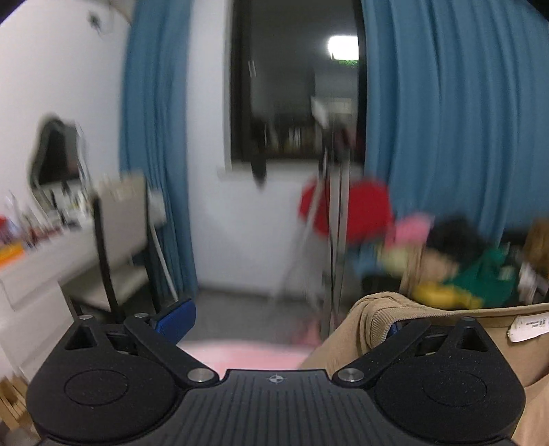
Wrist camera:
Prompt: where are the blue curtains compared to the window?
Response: they hang on either side of the window.

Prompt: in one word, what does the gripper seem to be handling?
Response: fabric

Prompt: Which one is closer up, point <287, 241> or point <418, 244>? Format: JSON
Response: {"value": "point <418, 244>"}

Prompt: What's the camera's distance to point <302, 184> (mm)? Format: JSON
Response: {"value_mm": 1320}

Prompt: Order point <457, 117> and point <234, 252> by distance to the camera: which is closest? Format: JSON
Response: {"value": "point <457, 117>"}

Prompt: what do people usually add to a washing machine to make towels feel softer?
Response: fabric softener

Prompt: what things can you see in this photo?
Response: blue curtains, a dark window, a white wall, black gripper fingers, some beige cloth and a blurry pile of colourful stuff.

